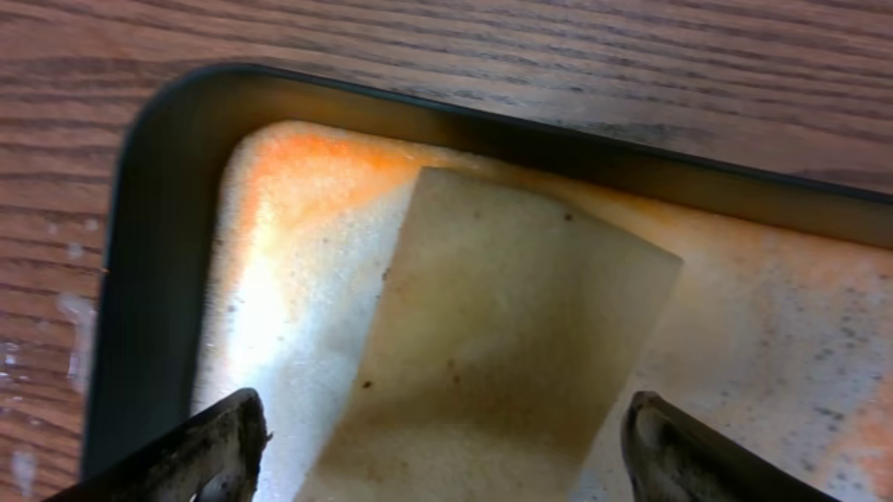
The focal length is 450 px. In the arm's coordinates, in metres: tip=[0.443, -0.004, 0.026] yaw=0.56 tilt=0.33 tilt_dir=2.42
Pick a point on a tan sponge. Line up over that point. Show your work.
Tan sponge: pixel (504, 335)
Going straight down, the gripper lands at: (447, 388)
Error right in the image ≈ 0.014 m
Error up in the image ≈ 0.013 m
Image right, in the arm's axes = (cos(yaw), sin(yaw)) = (cos(0.56), sin(0.56)) = (0.847, 0.531)
Image up, in the arm's axes = (-sin(yaw), cos(yaw)) = (-0.531, 0.847)
Move = error right * image right + error up * image up = 0.014 * (0.847, 0.531) + 0.013 * (-0.531, 0.847) = (0.005, 0.018) m
New position = tip + move = (0.443, -0.004) + (0.005, 0.018) = (0.448, 0.014) m
Distance to move = sqrt(0.005^2 + 0.018^2) = 0.019 m
Lined up before the move (within 0.02 m)? 0.019 < 0.02, so yes
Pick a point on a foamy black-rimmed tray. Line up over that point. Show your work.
Foamy black-rimmed tray: pixel (166, 209)
Going straight down, the gripper lands at: (447, 388)
Error right in the image ≈ -0.061 m
Error up in the image ≈ 0.042 m
Image right, in the arm's axes = (cos(yaw), sin(yaw)) = (cos(0.56), sin(0.56)) = (0.847, 0.531)
Image up, in the arm's axes = (-sin(yaw), cos(yaw)) = (-0.531, 0.847)
Move = error right * image right + error up * image up = -0.061 * (0.847, 0.531) + 0.042 * (-0.531, 0.847) = (-0.074, 0.003) m
New position = tip + move = (0.443, -0.004) + (-0.074, 0.003) = (0.369, -0.001) m
Distance to move = sqrt((-0.074)^2 + 0.003^2) = 0.074 m
Lined up before the move (within 0.02 m)? 0.074 >= 0.02, so no
